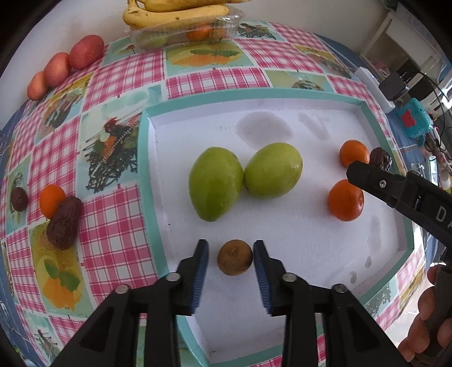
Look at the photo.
The small brown round fruit at (234,259) is approximately 2.6cm in width.
distance from the small brown round fruit at (234,259) to the white tray at (358,254) is roughly 14.7cm
